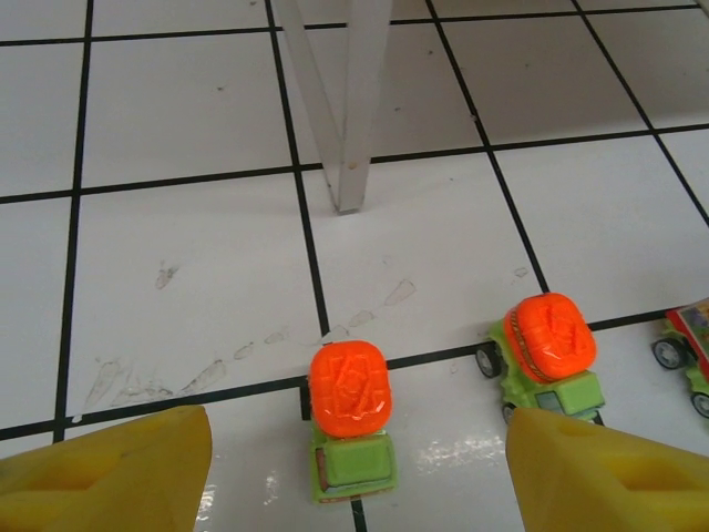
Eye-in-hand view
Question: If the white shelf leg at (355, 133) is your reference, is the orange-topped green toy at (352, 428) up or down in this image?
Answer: Down

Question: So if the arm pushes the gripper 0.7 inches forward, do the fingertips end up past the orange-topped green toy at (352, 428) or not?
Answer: No

